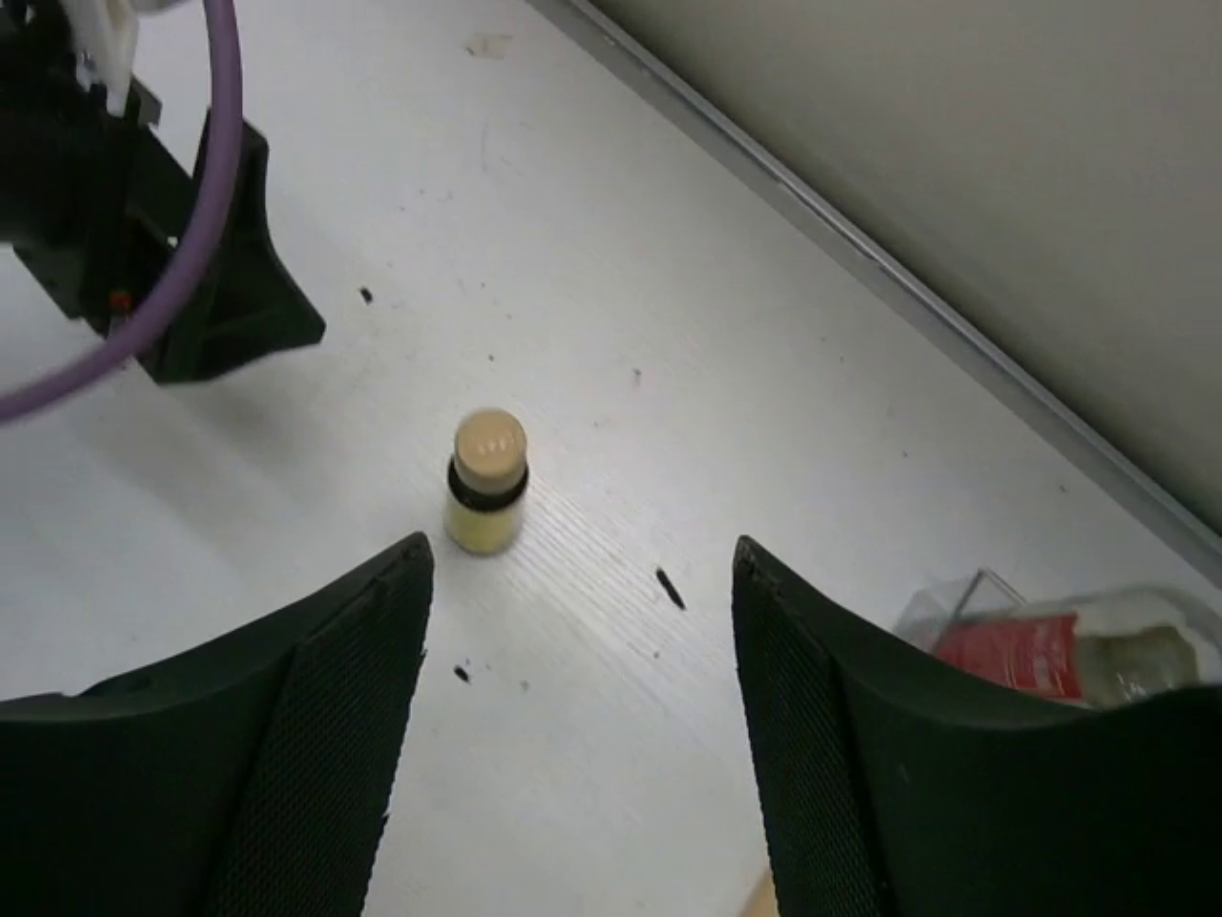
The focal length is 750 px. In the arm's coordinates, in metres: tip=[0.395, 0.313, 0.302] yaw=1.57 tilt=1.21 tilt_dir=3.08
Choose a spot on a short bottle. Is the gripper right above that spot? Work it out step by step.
Short bottle: at (485, 476)
Where the gripper would land: (513, 656)
Offset right in the image ≈ -0.020 m
Offset up in the image ≈ 0.057 m
Image right, in the arm's axes = (cos(yaw), sin(yaw)) = (cos(1.57), sin(1.57)) = (0.001, 1.000)
Image up, in the arm's axes = (-sin(yaw), cos(yaw)) = (-1.000, 0.001)
Move = offset right × image right + offset up × image up = -0.020 × (0.001, 1.000) + 0.057 × (-1.000, 0.001) = (-0.057, -0.020) m
Target = tip + move = (0.395, 0.313) + (-0.057, -0.020) = (0.338, 0.293) m
Length of the move = √((-0.057)² + (-0.020)²) = 0.060 m
Lined up (within 0.02 m)? 0.060 ≥ 0.02, so no
